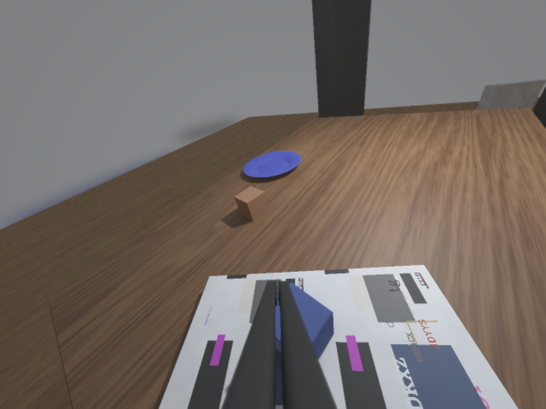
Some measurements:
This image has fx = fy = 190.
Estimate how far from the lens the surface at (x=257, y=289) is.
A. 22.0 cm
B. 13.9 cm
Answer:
A
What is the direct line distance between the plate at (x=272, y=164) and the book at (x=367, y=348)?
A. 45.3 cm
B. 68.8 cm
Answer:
A
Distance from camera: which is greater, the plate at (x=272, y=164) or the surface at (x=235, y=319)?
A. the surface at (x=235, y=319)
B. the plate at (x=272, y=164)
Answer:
B
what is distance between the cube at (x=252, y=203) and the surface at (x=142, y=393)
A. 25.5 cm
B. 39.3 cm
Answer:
A
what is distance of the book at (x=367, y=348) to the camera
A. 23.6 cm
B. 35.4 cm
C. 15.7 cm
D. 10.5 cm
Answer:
C
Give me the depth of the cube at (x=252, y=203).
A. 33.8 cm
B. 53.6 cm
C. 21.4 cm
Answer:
A
